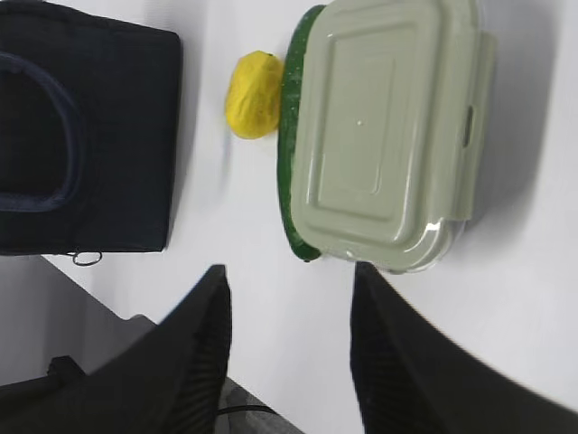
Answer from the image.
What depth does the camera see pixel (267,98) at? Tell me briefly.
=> In camera coordinates, pixel (267,98) has a depth of 33.2 centimeters.
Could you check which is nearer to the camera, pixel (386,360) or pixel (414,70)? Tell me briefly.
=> In the depth comparison of pixel (386,360) and pixel (414,70), the closer one is pixel (386,360).
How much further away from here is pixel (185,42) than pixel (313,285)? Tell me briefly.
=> From the viewpoint, pixel (185,42) is farther than pixel (313,285) by approximately 13.3 centimeters.
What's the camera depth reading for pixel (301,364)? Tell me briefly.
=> Pixel (301,364) sits 34.1 centimeters from the camera.
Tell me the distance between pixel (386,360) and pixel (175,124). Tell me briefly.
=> The estimated distance from pixel (175,124) to pixel (386,360) is 42.8 centimeters.
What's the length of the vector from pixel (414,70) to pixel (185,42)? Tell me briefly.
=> Taking depth into account, pixel (414,70) and pixel (185,42) are 32.4 centimeters apart.
